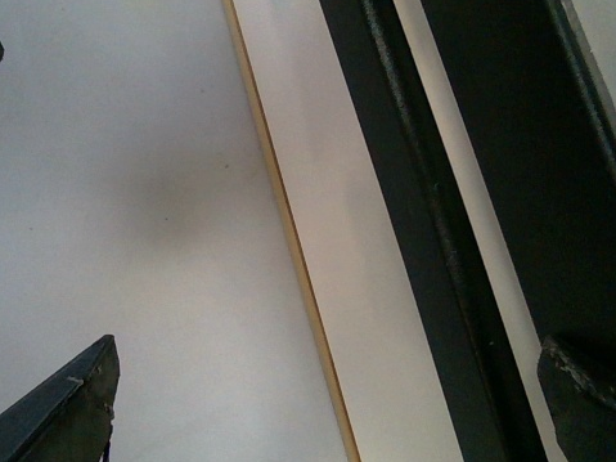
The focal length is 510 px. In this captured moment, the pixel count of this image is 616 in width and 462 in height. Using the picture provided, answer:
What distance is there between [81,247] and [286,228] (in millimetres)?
93

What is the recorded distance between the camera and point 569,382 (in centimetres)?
9.5

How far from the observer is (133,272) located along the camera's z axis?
0.22 meters

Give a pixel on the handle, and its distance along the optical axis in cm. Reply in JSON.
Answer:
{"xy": [436, 185], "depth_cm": 8.6}

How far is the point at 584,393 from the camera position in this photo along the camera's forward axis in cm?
9.0

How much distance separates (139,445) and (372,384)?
0.10m

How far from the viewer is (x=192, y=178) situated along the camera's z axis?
0.24 meters

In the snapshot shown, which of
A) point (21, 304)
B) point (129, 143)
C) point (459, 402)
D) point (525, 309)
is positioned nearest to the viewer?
point (459, 402)

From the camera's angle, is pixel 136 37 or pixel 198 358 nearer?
pixel 198 358

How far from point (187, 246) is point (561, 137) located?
176 millimetres

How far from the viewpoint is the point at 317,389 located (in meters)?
0.24

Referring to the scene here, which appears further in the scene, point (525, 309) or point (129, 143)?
point (129, 143)

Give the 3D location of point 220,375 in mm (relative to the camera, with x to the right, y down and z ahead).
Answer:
(-39, 64, 224)

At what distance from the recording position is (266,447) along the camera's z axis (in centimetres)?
22.4

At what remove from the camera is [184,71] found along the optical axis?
254mm

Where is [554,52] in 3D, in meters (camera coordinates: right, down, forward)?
(0.041, -0.030, 0.088)

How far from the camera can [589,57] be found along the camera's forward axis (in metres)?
0.09

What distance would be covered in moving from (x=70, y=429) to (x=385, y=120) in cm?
7.3
